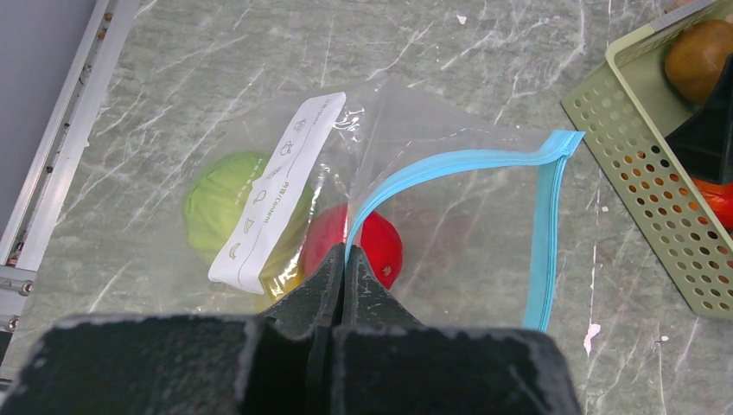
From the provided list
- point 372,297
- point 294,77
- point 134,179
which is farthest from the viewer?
point 294,77

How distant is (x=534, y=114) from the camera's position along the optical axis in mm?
404

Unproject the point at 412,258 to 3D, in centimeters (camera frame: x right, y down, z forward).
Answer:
(4.5, 4.7, 35.5)

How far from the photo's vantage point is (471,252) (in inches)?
14.35

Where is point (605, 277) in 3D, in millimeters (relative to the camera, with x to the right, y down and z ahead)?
(247, 70, 381)

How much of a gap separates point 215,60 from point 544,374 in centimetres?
40.2

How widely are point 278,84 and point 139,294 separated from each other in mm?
229

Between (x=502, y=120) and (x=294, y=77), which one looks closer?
(x=294, y=77)

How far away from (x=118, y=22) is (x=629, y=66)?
1.820 feet

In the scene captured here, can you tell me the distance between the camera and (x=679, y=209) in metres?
0.337

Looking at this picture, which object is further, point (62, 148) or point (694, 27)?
point (694, 27)

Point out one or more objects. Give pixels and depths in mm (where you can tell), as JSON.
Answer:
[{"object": "bench", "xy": [173, 78], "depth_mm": 353}, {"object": "zip-top bag", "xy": [457, 233], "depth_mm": 366}, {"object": "zipper", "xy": [466, 161]}]

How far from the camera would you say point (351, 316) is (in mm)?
81

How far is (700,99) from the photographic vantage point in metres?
0.407

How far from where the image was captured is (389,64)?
389 millimetres

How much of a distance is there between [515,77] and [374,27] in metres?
0.164

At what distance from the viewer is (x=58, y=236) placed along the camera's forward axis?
0.314 meters

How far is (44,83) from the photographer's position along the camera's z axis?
0.349 metres
